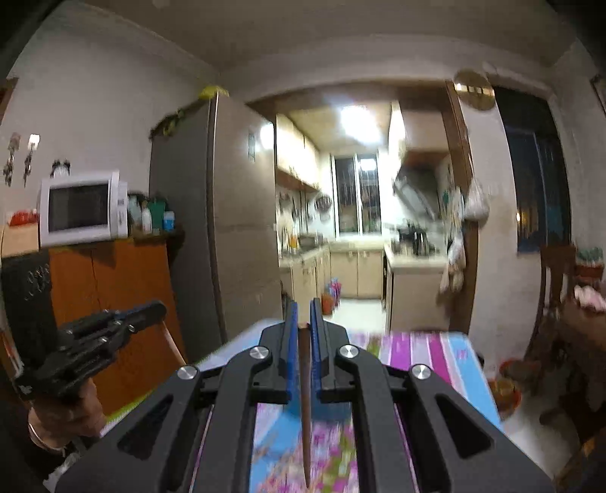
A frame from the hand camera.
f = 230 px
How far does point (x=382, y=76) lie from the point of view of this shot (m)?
Around 1.241 m

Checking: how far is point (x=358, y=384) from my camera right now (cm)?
Around 6.4 cm

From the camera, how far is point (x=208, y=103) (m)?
Around 0.934 m

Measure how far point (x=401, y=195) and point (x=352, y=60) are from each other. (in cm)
Around 225.5 cm

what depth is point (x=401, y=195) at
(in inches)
Around 124.5 in

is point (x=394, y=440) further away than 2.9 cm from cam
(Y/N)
Y

